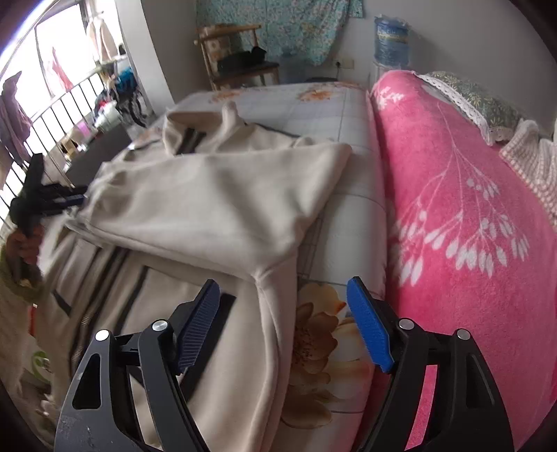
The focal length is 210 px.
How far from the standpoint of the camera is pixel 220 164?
0.835ft

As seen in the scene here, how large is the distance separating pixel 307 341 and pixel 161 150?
425 mm

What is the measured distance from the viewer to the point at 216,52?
3.856ft

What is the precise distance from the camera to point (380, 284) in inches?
6.48

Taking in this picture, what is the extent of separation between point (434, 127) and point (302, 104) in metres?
0.27

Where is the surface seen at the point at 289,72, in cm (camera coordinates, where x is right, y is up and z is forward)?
(5.1, 127.4, 141.1)

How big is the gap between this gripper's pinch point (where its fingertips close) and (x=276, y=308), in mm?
27

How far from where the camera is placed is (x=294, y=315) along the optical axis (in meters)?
0.15

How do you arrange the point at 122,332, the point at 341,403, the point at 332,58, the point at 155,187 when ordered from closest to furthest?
the point at 341,403 < the point at 122,332 < the point at 155,187 < the point at 332,58

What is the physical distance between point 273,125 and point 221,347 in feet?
1.16

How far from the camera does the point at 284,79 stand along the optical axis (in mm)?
1454

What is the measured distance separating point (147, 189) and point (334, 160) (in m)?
0.26

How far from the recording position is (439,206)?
0.18 meters

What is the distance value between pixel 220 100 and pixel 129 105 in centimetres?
171.7

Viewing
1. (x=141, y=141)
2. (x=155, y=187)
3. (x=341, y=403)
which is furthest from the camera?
(x=141, y=141)

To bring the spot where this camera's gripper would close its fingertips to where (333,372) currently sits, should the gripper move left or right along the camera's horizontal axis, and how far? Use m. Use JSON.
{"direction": "right", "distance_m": 0.034}

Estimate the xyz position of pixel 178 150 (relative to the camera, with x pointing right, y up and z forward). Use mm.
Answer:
(-180, 134, 320)

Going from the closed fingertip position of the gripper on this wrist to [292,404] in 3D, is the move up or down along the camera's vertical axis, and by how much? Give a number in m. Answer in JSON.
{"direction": "down", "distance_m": 0.087}

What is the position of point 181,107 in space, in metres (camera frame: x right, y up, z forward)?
(-0.310, 0.367, 0.523)

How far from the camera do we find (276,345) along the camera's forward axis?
12.8 cm

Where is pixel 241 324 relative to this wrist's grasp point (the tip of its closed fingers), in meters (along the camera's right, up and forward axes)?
(-0.035, -0.040, 0.028)

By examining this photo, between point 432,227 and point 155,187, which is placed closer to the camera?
point 432,227

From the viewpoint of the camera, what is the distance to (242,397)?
0.397 ft

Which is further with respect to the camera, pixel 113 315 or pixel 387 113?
pixel 387 113

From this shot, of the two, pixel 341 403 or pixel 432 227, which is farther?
pixel 432 227

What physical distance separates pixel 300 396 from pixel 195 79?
6.658 ft

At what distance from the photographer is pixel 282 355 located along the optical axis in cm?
12.6
